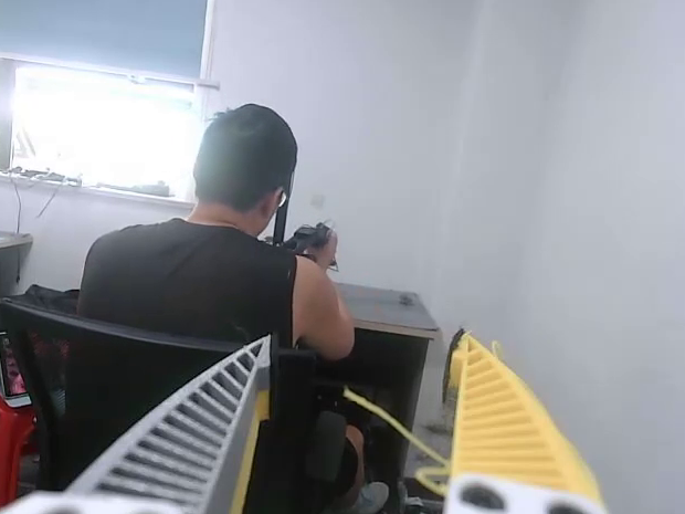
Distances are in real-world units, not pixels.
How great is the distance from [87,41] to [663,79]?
189.9 cm

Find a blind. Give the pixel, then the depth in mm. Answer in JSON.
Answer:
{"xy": [96, 28], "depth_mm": 1886}

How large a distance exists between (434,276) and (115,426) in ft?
4.400

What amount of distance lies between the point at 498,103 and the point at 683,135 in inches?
29.53

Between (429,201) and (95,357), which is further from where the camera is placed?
(429,201)

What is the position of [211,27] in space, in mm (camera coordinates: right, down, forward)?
(-481, -844, 1833)

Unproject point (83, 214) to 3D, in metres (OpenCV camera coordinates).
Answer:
(-1.062, -0.172, 2.033)

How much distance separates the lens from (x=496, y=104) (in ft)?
5.605

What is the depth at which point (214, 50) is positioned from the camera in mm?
1853

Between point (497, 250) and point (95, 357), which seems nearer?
point (95, 357)

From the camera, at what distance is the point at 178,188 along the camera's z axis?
79.54 inches

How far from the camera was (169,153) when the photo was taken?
2.000 metres

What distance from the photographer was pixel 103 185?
6.624ft

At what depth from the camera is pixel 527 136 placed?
166.5 centimetres

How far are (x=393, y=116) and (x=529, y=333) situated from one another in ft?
2.933

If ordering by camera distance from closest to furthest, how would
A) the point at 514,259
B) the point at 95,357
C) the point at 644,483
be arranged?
the point at 95,357, the point at 644,483, the point at 514,259

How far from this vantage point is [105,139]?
78.57 inches

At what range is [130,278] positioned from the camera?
2.588 feet
